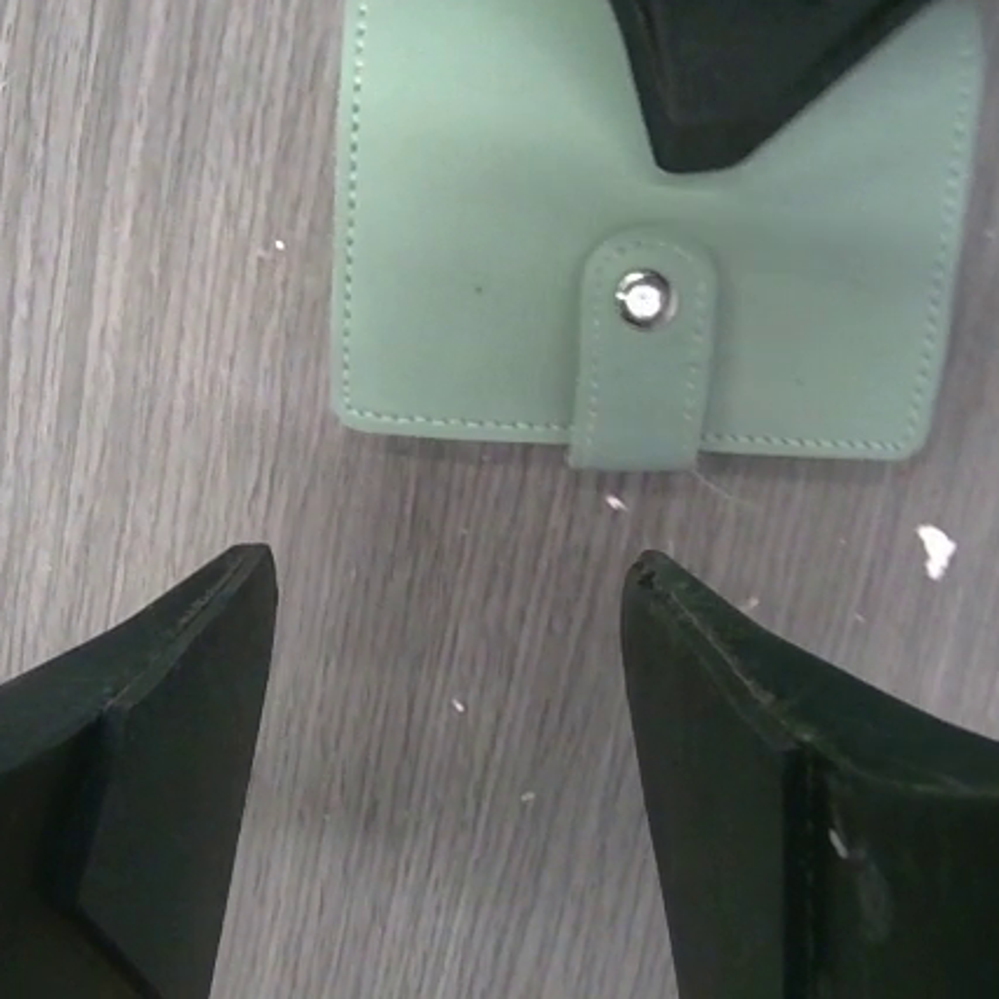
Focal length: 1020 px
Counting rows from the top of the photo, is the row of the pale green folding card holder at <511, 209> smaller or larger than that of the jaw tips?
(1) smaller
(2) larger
1
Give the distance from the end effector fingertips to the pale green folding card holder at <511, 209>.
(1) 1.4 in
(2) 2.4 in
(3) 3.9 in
2
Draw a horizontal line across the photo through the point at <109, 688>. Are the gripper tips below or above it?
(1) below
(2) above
2
